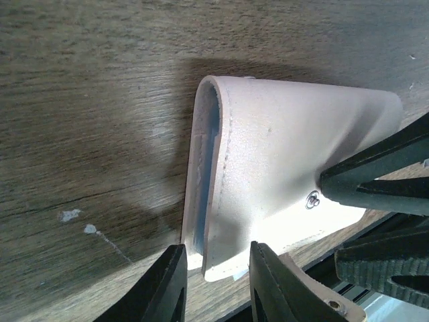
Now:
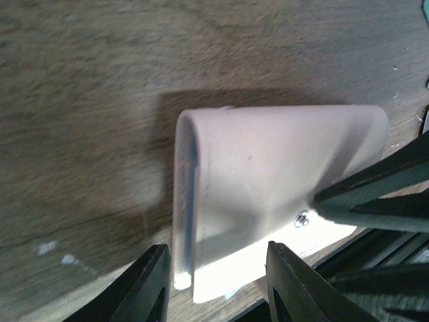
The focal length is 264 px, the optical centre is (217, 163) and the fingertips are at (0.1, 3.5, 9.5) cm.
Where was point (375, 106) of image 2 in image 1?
[390, 92]
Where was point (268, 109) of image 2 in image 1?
[289, 83]
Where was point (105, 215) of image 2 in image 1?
[129, 186]
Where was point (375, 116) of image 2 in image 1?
[389, 100]
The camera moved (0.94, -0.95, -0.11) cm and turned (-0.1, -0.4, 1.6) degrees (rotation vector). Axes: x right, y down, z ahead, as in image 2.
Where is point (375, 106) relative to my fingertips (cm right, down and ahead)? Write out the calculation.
Same point in image 1: (390, 92)
Lens distortion: small
Corrected for the turn = (390, 92) rotated by (0.1, 0.4, -1.6) degrees = (391, 86)
Disparity in y = 86 - 106 = -20 px
Pixels from centre = 86 - 163 = -77 px
Depth = (focal length * move down - pixels from centre * move ahead) / disparity = (264 * (-0.95) - (-77) * (-0.11)) / (-20) = (-250.8 - 8.47) / (-20) = -259.27 / (-20) = 13.0 cm
Right of the camera ≈ 8.0 cm
Down from the camera ≈ -2.8 cm
Offset = (right, down, depth) - fingertips = (8.0, -2.8, 13.0) - (0.1, 3.5, 9.5) = (7.9, -6.3, 3.5) cm
If I closed now, would that point be between the fingertips? no
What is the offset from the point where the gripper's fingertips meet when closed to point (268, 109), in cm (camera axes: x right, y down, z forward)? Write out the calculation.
Same point in image 1: (289, 83)
Lens distortion: small
Corrected for the turn = (289, 83) rotated by (0.1, 0.4, -1.6) degrees = (289, 80)
Disparity in y = 80 - 109 = -29 px
Pixels from centre = 80 - 163 = -83 px
Depth = (focal length * move down - pixels from centre * move ahead) / disparity = (264 * (-0.95) - (-83) * (-0.11)) / (-29) = (-250.8 - 9.13) / (-29) = -259.93 / (-29) = 9.0 cm
Right of the camera = (x - centre x) * depth / focal length = (268 - 217) * 9.0 / 264 = 1.7 cm
Down from the camera = (y - centre y) * depth / focal length = (109 - 163) * 9.0 / 264 = -1.8 cm
Offset = (right, down, depth) - fingertips = (1.7, -1.8, 9.0) - (0.1, 3.5, 9.5) = (1.6, -5.3, -0.5) cm
If I closed now, would that point be between the fingertips? no
